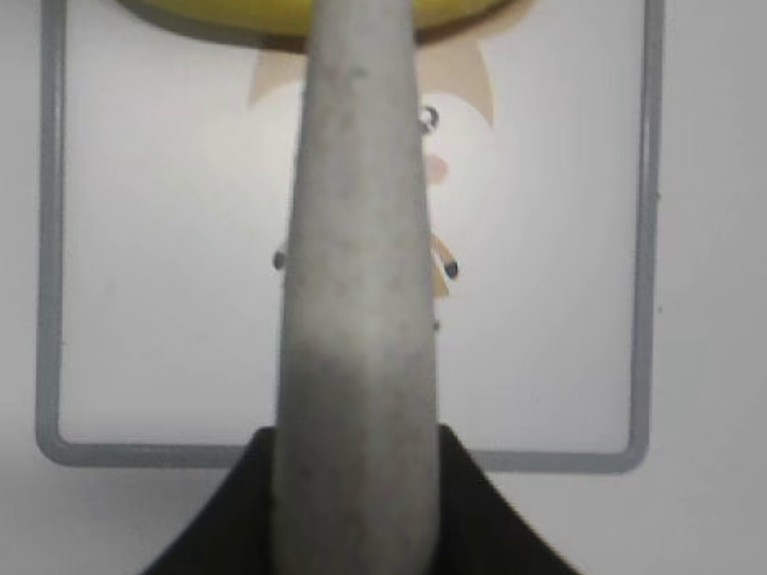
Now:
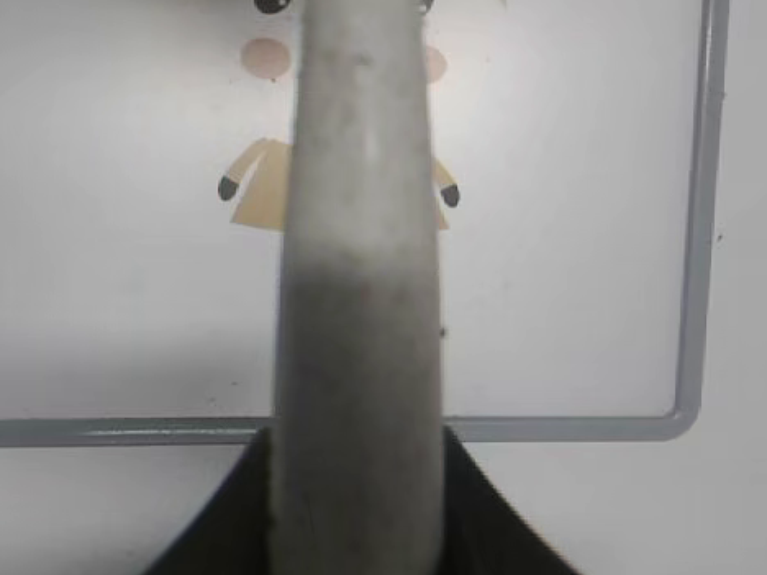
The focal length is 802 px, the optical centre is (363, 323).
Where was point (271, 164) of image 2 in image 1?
hidden
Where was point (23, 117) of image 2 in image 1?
[125, 205]
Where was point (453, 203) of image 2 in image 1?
[453, 276]
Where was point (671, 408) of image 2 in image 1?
[625, 446]
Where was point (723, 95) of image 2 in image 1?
[660, 201]
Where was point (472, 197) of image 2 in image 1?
[469, 274]
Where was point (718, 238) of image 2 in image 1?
[660, 309]
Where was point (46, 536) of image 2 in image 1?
[121, 540]
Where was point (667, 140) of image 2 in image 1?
[618, 233]
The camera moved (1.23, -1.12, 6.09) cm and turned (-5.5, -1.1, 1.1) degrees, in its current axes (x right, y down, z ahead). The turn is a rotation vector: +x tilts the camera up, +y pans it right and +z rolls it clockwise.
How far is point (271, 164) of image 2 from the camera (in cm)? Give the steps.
In image 1: hidden, so can't triangulate
Estimated depth ≈ 22.2 cm
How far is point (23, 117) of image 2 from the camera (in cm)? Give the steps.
In image 1: (125, 205)
Lens distortion: small
With the camera's turn undone = (125, 205) rotated by (5.5, 1.1, -1.1) degrees = (134, 130)
Shift in x = 134 - 23 = 111 px
Pixels from centre = 134 - 363 = -229 px
Depth = (focal length * move right - pixels from centre * move ahead) / shift = (802 * 1.23 - (-229) * 6.09) / 111 = (986.46 - (-1394.61)) / 111 = 2381.07 / 111 = 21.5 cm
